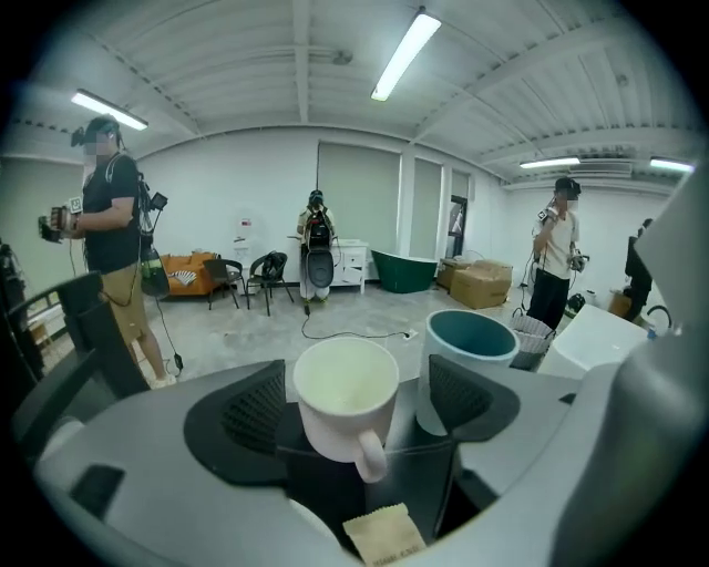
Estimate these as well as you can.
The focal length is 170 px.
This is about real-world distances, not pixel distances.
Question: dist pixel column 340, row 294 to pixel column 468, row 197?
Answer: 12.3ft.

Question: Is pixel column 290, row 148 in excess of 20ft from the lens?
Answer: No.

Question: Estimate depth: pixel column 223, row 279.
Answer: 6.2ft.

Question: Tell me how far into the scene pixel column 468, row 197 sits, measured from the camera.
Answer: 11.0ft.

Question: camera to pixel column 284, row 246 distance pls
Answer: 8.9ft.

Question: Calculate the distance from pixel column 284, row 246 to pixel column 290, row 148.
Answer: 5.5ft.

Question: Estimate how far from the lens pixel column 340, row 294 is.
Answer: 8.7ft.

